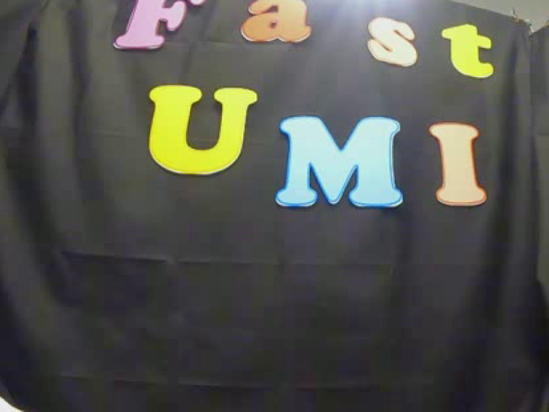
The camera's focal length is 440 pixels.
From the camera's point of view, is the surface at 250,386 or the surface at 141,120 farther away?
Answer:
surface at 141,120
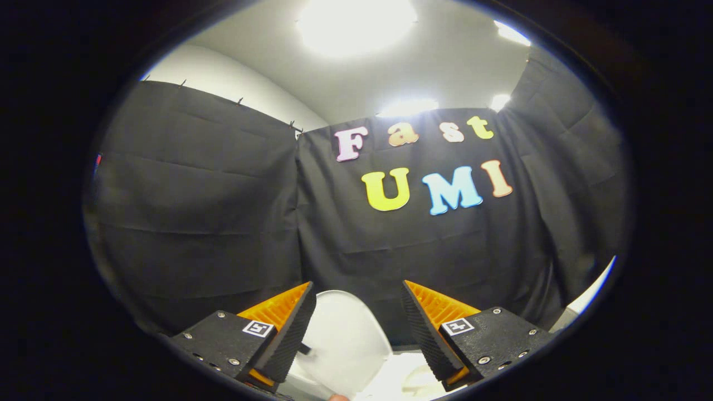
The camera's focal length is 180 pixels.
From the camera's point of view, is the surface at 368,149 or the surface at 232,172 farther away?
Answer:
surface at 368,149
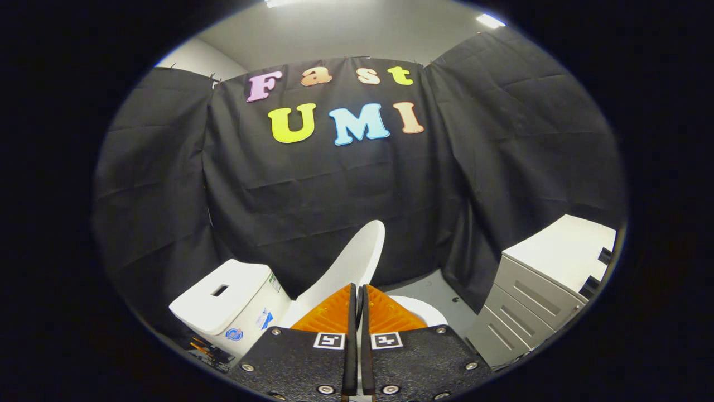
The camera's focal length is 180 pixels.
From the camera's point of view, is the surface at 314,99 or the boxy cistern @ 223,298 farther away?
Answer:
surface at 314,99
